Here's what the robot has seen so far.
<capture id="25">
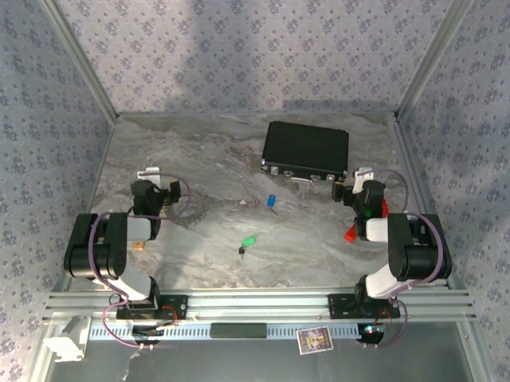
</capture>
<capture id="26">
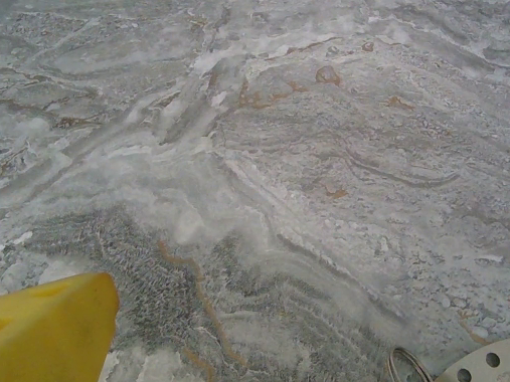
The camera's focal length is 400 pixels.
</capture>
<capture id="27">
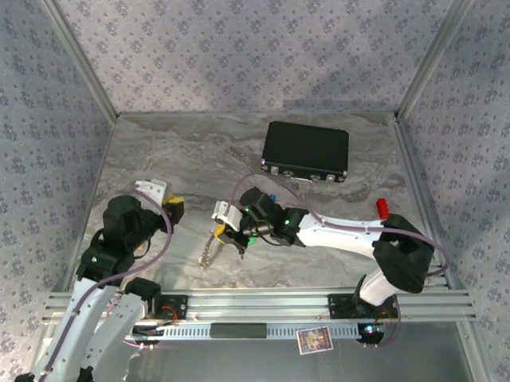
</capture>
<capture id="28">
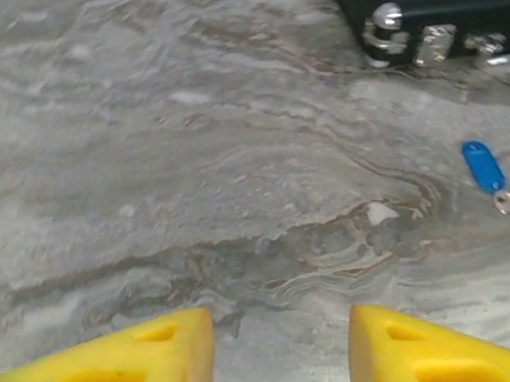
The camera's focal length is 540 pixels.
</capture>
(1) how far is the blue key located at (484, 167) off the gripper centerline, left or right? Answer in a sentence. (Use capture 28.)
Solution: Laterally, the blue key located at (484, 167) lies away from the gripper tips by 6.3 inches right.
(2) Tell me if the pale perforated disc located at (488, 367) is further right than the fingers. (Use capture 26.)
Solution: Yes
